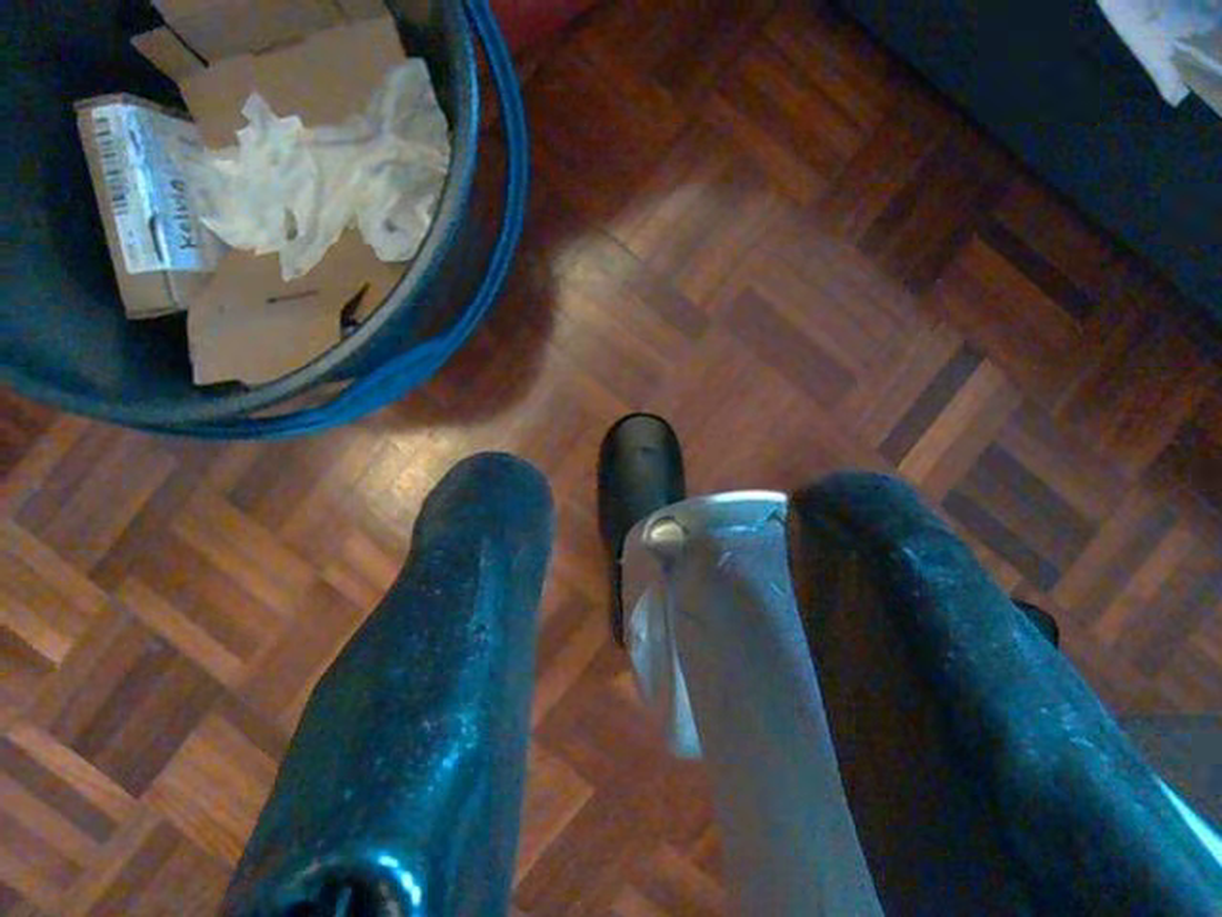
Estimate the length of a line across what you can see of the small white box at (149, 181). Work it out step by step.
Actual size ≈ 12.7 cm
Endpoints: (128, 94), (182, 309)
Size in pixels = √((182 - 128)² + (309 - 94)²) = 222 px
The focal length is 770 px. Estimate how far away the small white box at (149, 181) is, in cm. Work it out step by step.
Depth = focal length · actual size / size in pixels = 770 · 12.7 / 222 = 44.0 cm
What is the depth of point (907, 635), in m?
0.067
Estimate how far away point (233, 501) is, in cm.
64.0
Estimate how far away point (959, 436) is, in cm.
65.0
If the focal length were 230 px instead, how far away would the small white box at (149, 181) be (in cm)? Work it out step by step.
Depth = focal length · actual size / size in pixels = 230 · 12.7 / 222 = 13.2 cm
